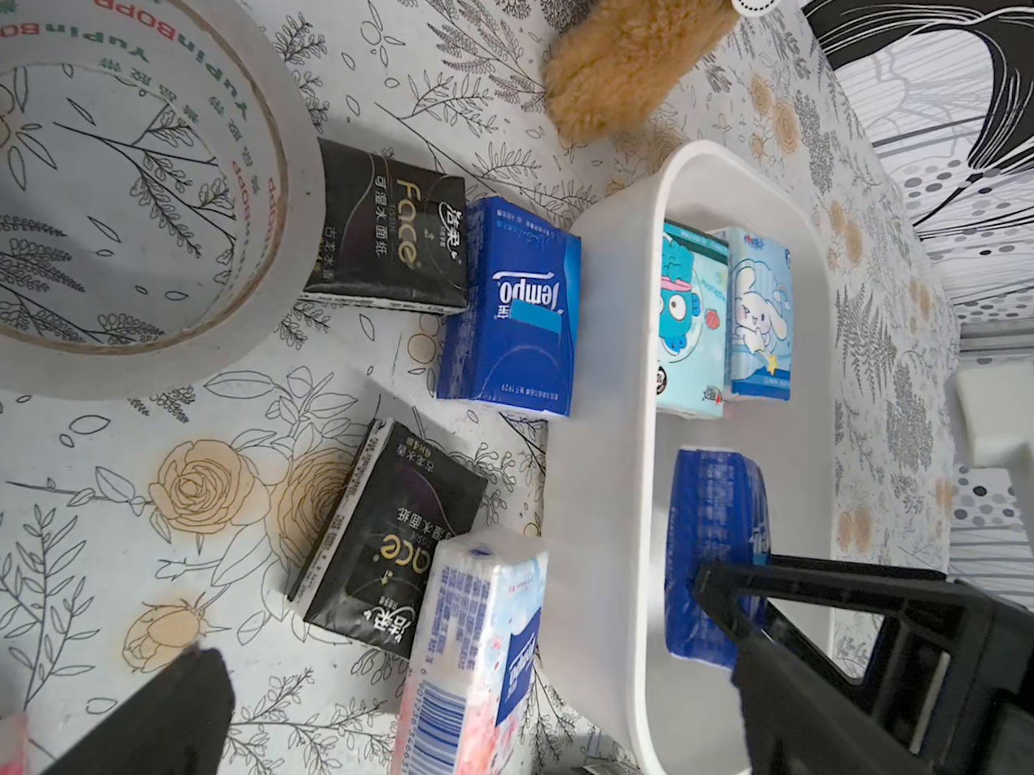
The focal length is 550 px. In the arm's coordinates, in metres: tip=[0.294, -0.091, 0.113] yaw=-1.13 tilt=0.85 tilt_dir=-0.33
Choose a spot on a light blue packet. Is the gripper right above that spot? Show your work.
Light blue packet: pixel (758, 314)
Going straight down, the gripper lands at: (268, 553)
Error right in the image ≈ 0.198 m
Error up in the image ≈ 0.084 m
Image right, in the arm's axes = (cos(yaw), sin(yaw)) = (cos(-1.13), sin(-1.13)) = (0.427, -0.904)
Image up, in the arm's axes = (-sin(yaw), cos(yaw)) = (0.904, 0.427)
Move = error right × image right + error up × image up = 0.198 × (0.427, -0.904) + 0.084 × (0.904, 0.427) = (0.160, -0.143) m
Goal = tip + move = (0.294, -0.091) + (0.160, -0.143) = (0.454, -0.234) m
Length of the move = √(0.160² + (-0.143)²) = 0.215 m
Lined up (within 0.02 m)? 0.215 ≥ 0.02, so no
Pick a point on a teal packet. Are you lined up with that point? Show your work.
Teal packet: pixel (692, 323)
Going straight down, the gripper lands at: (268, 553)
Error right in the image ≈ 0.145 m
Error up in the image ≈ 0.075 m
Image right, in the arm's axes = (cos(yaw), sin(yaw)) = (cos(-1.13), sin(-1.13)) = (0.427, -0.904)
Image up, in the arm's axes = (-sin(yaw), cos(yaw)) = (0.904, 0.427)
Move = error right × image right + error up × image up = 0.145 × (0.427, -0.904) + 0.075 × (0.904, 0.427) = (0.130, -0.099) m
Goal = tip + move = (0.294, -0.091) + (0.130, -0.099) = (0.424, -0.190) m
Length of the move = √(0.130² + (-0.099)²) = 0.163 m
Lined up (within 0.02 m)? 0.163 ≥ 0.02, so no
